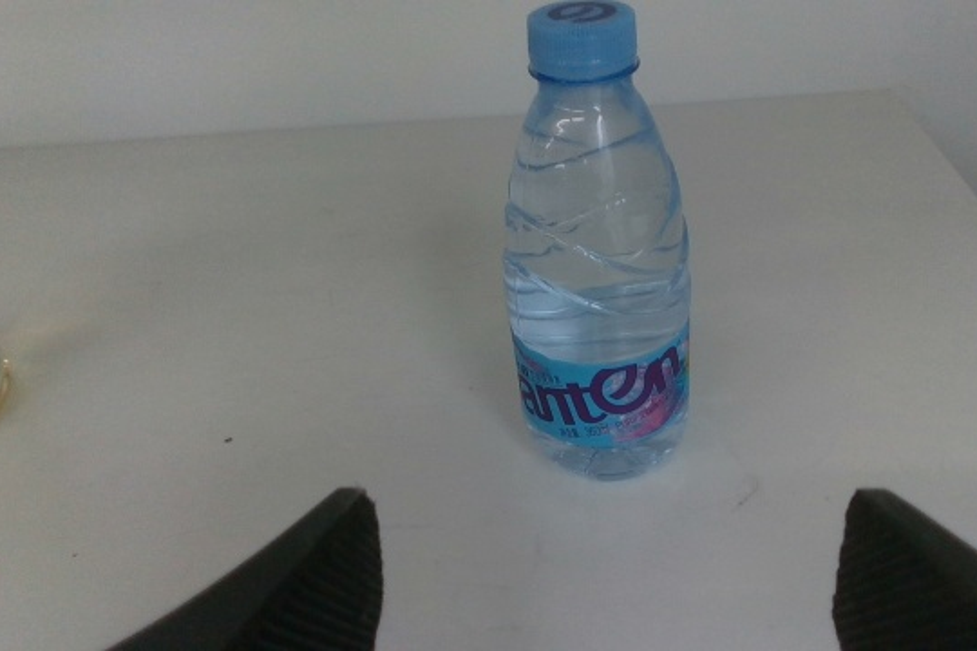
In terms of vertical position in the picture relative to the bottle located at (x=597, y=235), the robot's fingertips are further down.
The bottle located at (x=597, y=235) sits 14.9 centimetres from the gripper's fingertips.
